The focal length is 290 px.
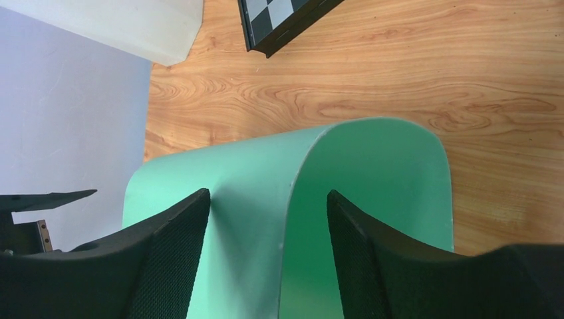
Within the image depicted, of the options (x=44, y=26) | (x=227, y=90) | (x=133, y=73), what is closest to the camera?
(x=227, y=90)

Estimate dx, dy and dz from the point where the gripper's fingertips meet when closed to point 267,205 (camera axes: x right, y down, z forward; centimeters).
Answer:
(0.1, -0.1, -3.7)

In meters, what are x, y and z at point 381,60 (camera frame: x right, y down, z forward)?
(0.104, -0.099, 0.290)

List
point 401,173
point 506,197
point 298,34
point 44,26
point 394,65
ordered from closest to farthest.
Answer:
point 401,173 < point 506,197 < point 394,65 < point 298,34 < point 44,26

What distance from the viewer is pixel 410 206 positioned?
0.676 feet

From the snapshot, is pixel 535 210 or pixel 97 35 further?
pixel 97 35

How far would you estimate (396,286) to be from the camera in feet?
0.200

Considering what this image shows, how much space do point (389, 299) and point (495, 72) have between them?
23.7 centimetres

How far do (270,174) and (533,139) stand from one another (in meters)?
0.211

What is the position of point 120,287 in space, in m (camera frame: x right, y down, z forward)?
(-0.037, 0.030, 0.066)

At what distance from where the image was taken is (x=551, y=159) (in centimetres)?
20.0

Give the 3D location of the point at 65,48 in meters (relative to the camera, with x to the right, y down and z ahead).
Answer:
(-0.486, -0.250, 0.644)

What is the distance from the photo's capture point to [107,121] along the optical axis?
0.731m

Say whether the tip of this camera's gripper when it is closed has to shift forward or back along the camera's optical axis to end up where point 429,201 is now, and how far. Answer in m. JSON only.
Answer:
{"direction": "forward", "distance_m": 0.065}

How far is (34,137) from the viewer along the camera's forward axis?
0.640 metres

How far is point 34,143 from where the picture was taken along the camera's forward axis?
642mm

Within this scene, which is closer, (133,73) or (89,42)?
(89,42)

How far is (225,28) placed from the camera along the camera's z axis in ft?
1.606

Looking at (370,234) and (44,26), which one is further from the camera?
(44,26)

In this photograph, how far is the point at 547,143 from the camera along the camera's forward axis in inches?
7.96

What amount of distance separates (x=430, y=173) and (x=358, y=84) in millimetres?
137

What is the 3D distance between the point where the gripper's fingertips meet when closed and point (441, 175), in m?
0.144

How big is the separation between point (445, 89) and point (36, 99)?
2.579 ft

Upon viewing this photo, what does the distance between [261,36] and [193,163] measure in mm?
248

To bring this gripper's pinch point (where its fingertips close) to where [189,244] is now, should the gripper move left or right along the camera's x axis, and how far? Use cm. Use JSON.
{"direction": "left", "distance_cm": 3.0}

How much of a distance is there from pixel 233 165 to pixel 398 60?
219 mm

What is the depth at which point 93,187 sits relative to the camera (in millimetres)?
742
